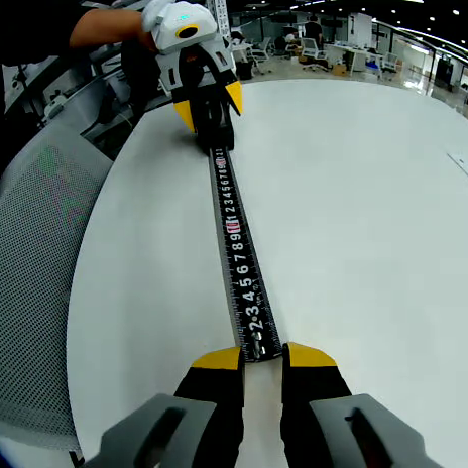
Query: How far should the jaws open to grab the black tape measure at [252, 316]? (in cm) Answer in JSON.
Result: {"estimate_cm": 2.5}
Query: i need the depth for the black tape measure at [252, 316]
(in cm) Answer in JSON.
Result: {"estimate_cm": 12.8}
